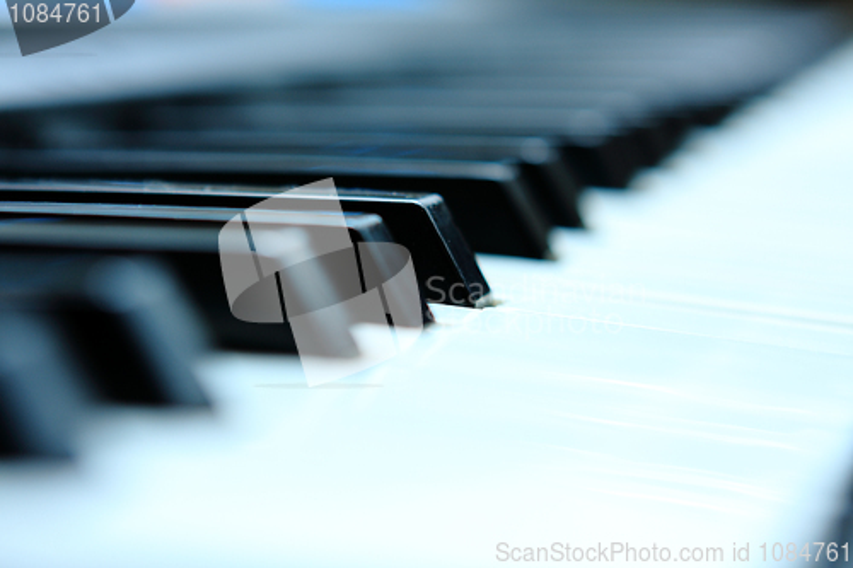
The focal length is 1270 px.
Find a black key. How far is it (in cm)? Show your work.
Pixel: (374, 145)
Edges: (62, 130), (574, 176)
Size in the image = sqrt((574 - 62)^2 + (176 - 130)^2) = 514 px
True size: about 7.0 cm
Distance from the camera = focal length * true size / size in the image = 1270 * 7.0 / 514 = 17.3 cm
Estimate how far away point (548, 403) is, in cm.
10.8
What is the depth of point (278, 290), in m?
0.115
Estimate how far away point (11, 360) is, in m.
0.102
